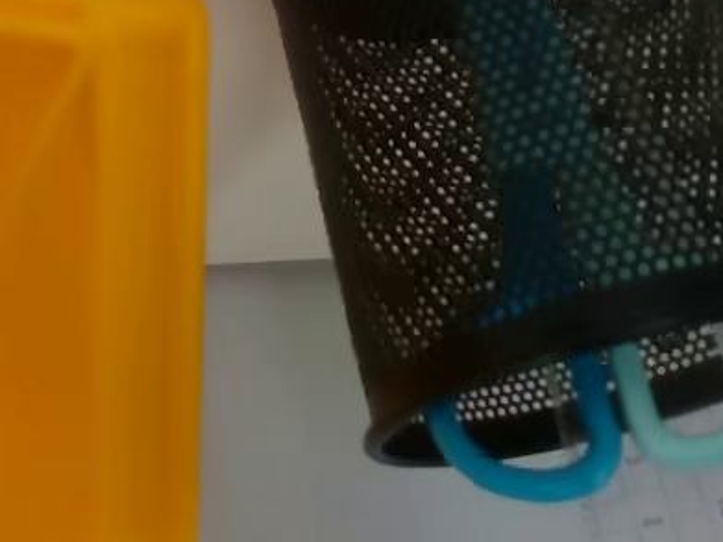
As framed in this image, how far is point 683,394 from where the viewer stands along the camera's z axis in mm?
213

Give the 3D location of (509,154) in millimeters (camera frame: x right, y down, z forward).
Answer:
(21, -17, 163)

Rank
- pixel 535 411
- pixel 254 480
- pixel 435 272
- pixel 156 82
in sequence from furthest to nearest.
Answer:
1. pixel 254 480
2. pixel 535 411
3. pixel 435 272
4. pixel 156 82

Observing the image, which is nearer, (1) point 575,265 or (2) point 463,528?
(1) point 575,265

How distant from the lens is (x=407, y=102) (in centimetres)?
17.7

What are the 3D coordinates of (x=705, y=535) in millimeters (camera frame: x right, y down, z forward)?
(40, 31, 129)

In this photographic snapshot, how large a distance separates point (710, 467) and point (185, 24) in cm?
8.4

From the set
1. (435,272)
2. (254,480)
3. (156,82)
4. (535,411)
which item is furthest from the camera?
(254,480)

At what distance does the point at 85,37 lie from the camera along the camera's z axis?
0.14m

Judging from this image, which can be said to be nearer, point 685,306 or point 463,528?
point 685,306

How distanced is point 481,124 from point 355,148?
0.02 meters

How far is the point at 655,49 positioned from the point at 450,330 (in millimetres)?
51

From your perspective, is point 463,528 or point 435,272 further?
point 463,528

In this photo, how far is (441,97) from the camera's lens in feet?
0.57

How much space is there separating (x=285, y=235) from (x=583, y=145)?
0.21m

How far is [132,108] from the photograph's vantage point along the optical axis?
142 mm

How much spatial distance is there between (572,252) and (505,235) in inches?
0.40

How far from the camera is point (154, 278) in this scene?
0.470 feet

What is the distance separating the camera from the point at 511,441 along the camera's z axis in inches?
8.60

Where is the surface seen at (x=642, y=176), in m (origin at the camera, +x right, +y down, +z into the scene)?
(0.039, -0.013, 0.156)

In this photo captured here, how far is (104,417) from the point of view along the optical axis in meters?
0.14

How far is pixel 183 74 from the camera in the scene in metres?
0.14

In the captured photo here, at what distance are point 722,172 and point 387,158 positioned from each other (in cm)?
5.0
